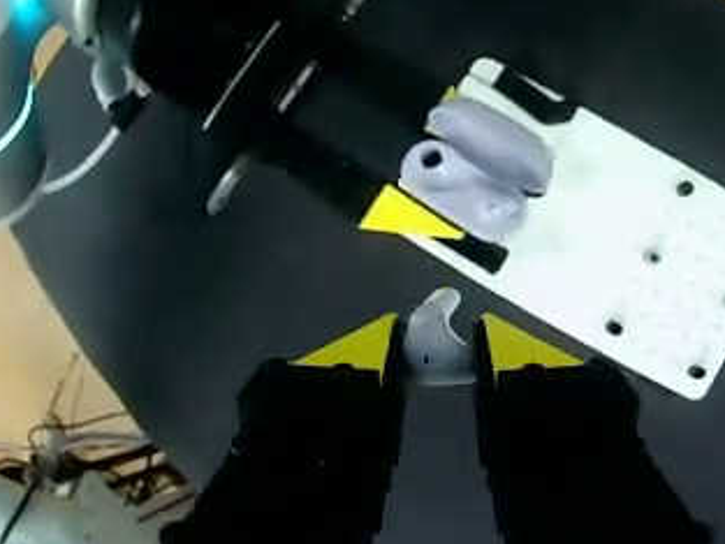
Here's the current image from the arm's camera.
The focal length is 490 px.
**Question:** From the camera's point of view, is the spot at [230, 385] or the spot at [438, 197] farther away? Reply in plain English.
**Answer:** The more distant is the spot at [230, 385].

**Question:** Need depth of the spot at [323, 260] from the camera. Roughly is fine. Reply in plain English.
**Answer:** Close to 0.40 metres.

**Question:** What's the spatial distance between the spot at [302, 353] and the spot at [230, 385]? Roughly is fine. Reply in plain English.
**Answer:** About 0.08 metres apart.

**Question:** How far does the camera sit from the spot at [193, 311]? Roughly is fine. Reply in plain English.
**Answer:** The spot at [193, 311] sits about 0.43 metres away.

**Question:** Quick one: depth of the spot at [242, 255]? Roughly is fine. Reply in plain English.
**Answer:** 0.42 metres, roughly.

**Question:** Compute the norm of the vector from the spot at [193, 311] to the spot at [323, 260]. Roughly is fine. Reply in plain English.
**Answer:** Approximately 0.14 metres.

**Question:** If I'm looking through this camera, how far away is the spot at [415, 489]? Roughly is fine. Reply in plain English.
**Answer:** The camera is 0.38 metres from the spot at [415, 489].

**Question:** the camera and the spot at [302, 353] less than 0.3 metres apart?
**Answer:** No.

